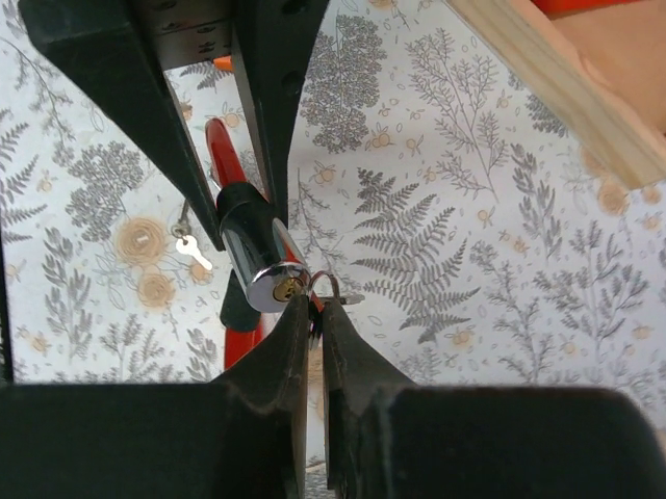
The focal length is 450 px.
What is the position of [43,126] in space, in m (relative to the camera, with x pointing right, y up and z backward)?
(-0.243, 0.103, -0.368)

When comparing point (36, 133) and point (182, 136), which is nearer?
point (182, 136)

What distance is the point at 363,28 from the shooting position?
409 millimetres

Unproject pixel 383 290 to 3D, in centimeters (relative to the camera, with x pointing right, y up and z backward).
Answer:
(4.2, -3.4, -37.8)

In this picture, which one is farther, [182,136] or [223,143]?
[223,143]

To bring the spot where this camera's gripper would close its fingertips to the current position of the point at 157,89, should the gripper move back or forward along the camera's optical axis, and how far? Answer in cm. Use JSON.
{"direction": "back", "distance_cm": 2.4}

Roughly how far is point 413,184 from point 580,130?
0.519ft

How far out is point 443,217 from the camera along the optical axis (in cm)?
39.2

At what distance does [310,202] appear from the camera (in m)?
0.382

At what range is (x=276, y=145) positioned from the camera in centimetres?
16.2

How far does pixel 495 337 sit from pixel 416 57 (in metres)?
0.257

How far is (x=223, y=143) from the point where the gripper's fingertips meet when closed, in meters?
0.116

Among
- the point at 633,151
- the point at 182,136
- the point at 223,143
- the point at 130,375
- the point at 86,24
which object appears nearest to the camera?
the point at 86,24

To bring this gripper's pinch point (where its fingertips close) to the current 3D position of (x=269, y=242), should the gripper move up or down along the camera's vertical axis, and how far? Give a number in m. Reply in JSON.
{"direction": "up", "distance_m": 0.022}

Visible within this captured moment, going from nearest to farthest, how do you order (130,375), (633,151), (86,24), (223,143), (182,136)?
1. (86,24)
2. (182,136)
3. (223,143)
4. (130,375)
5. (633,151)

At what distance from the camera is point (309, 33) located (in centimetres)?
12.6

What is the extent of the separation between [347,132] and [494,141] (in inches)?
5.25

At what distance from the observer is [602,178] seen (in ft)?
1.354

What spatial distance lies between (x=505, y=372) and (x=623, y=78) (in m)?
0.294

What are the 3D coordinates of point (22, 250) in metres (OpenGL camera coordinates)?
(-0.251, 0.000, -0.352)

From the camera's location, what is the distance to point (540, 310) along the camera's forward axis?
15.34 inches

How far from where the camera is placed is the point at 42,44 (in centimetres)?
9.6

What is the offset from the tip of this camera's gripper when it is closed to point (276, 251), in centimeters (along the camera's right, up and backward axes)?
(-1.5, 1.9, -0.9)

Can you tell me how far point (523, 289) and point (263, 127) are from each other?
0.312 metres

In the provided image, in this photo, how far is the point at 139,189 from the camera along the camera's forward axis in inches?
14.52

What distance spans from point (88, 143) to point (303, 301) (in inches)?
12.57
